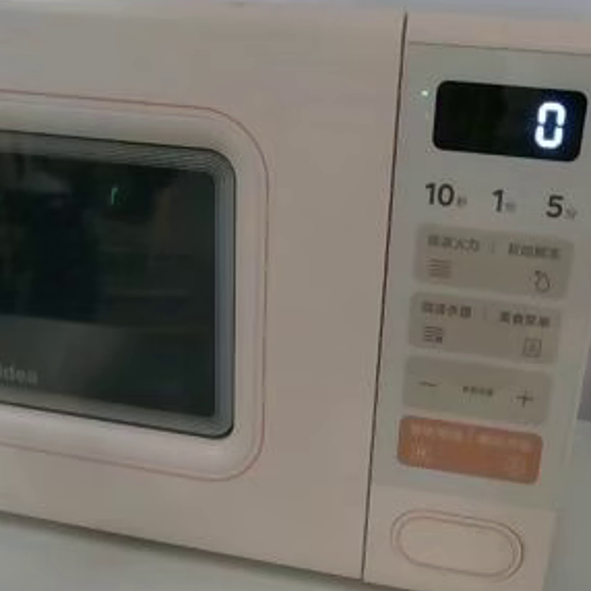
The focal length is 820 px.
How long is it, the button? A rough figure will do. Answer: 6 centimeters
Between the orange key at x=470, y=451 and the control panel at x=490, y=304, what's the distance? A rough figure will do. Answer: 6 centimeters
